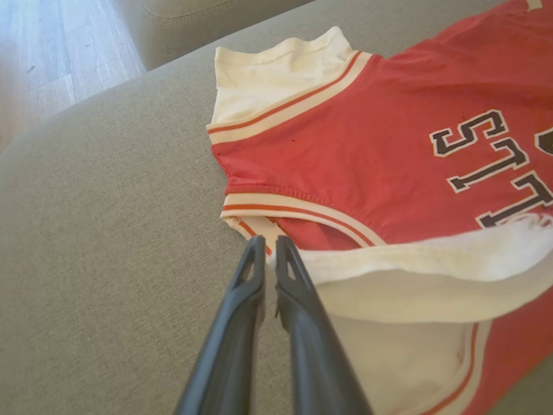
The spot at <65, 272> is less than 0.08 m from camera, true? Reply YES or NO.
NO
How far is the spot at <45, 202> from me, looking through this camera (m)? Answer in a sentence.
The scene depth at the spot at <45, 202> is 0.237 m.
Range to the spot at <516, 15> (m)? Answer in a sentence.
Relative to the camera, the spot at <516, 15> sits at a depth of 0.259 m.
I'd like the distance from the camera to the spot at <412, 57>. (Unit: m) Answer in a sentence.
Measured from the camera, the spot at <412, 57> is 0.231 m away.
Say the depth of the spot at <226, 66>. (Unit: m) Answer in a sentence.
From where the picture was taken, the spot at <226, 66> is about 0.274 m away.
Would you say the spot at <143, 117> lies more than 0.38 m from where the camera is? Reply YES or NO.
NO
